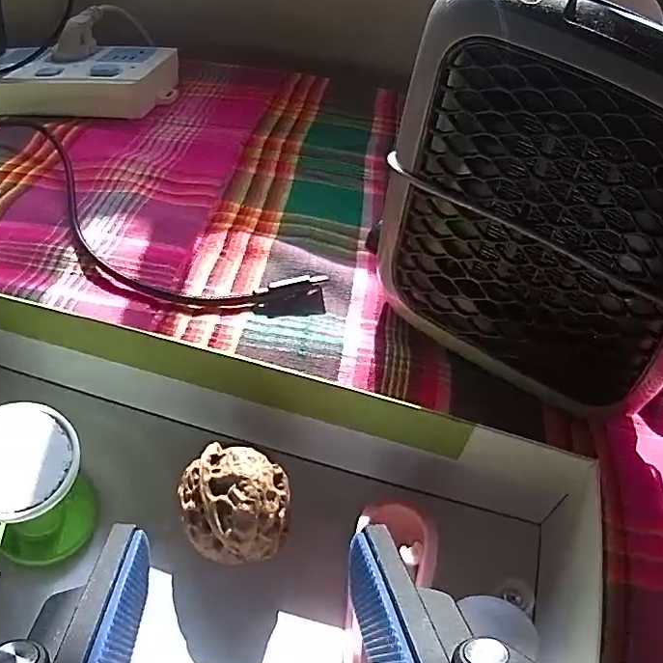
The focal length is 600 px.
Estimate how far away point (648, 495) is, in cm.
17.1
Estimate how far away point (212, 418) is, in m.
0.17
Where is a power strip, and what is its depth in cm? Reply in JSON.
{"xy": [17, 93], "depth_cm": 32.7}
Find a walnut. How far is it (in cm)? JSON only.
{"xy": [234, 503], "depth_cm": 14.1}
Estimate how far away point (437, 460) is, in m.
0.16
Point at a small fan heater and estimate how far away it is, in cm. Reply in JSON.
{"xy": [567, 199], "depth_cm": 14.2}
